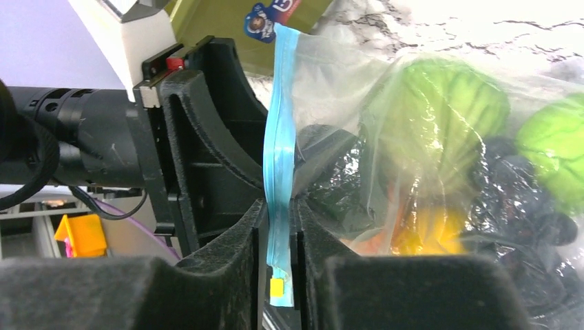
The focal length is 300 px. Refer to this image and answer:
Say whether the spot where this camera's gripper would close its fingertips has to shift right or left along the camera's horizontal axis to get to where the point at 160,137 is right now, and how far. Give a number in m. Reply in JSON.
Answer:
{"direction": "left", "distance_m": 0.054}

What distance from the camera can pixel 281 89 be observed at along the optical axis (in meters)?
0.150

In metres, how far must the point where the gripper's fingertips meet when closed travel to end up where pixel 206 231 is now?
0.040

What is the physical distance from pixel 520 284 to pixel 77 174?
0.793 ft

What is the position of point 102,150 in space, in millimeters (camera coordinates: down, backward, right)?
(-8, -147, -95)

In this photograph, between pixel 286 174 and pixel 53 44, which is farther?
pixel 53 44

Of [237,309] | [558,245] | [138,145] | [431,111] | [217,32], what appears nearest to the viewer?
[237,309]

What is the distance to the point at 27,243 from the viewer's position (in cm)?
228.2

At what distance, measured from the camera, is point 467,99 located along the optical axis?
0.182 meters

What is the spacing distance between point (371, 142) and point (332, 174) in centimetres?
3.5

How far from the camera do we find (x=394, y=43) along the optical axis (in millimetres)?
284

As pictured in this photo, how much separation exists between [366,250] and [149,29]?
0.552 feet

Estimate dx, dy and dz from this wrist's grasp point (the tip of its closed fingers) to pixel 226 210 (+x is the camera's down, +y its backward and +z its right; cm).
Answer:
(0.5, -0.7, -2.8)

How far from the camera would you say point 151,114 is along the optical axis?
12.8 centimetres

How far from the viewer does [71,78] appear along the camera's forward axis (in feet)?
2.003

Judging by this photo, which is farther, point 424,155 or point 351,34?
point 351,34

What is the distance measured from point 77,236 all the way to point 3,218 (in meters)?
1.896

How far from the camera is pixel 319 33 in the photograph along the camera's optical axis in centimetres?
34.2

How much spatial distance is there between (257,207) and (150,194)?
60 millimetres

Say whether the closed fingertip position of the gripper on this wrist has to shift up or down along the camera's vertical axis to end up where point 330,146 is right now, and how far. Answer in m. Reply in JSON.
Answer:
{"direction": "up", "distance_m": 0.031}

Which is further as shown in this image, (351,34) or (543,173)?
(351,34)

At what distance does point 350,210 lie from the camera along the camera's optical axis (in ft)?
0.621

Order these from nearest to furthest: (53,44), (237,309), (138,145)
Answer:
1. (237,309)
2. (138,145)
3. (53,44)

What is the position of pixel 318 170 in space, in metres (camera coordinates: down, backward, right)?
(0.002, -0.186, 0.015)

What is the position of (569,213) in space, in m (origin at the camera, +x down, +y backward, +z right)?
(0.024, -0.154, 0.144)

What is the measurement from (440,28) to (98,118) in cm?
26.9

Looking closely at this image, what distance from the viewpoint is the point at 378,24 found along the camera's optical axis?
295mm
